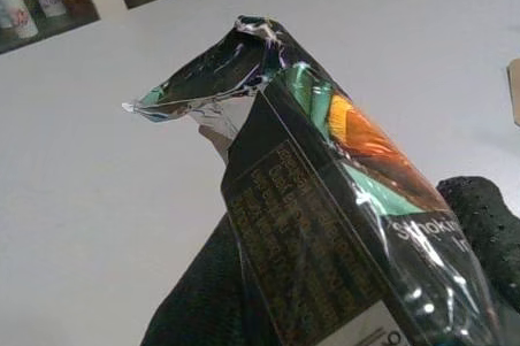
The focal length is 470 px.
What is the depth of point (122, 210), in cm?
24.5
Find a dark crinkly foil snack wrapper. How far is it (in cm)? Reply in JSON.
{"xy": [380, 324], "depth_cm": 5.8}
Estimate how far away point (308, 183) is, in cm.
6.3
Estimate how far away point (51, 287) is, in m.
0.207
